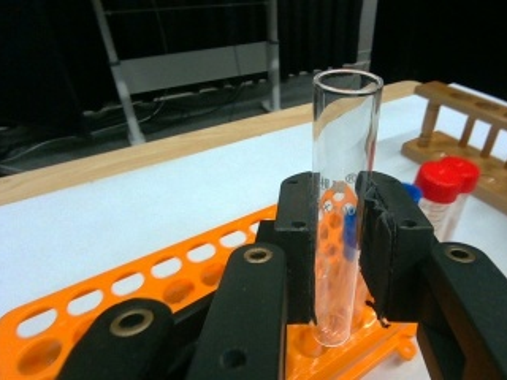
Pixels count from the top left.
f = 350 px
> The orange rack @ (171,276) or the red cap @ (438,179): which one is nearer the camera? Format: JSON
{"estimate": "red cap"}
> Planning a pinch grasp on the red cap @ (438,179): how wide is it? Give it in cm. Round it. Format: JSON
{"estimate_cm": 2}
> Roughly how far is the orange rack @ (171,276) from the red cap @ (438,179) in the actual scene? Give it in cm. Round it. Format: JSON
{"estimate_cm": 16}
